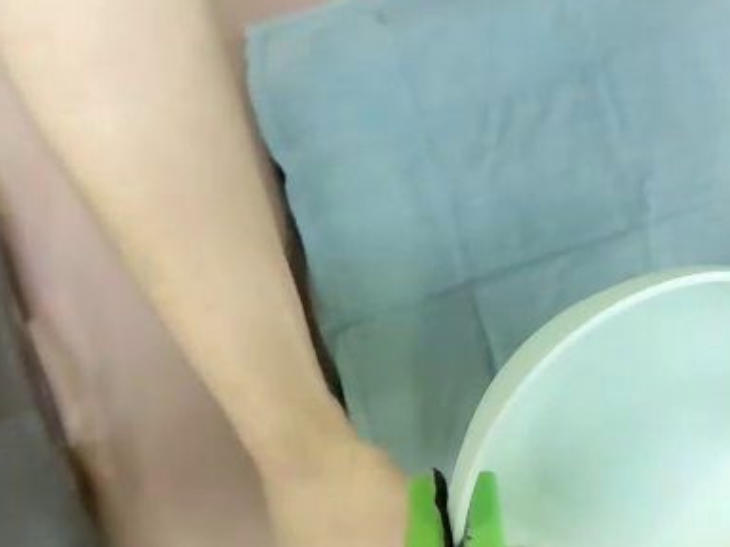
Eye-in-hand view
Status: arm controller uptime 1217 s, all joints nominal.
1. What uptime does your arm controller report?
1217 s
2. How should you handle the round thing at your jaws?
Hold it firmly by the rim and keep it level so it doesn't tip or slip.
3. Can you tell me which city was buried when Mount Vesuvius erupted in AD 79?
Pompeii was buried by that eruption, along with nearby towns such as Herculaneum.
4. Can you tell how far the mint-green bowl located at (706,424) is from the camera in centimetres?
15.0 centimetres
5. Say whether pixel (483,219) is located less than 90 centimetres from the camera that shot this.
yep
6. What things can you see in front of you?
I can see a bare arm, a creased blue cloth, a pale round bowl and my green gripper tips.
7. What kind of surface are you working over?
A pinkish-brown surface, partly covered with blue fabric.
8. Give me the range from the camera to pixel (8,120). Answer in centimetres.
37.0 centimetres
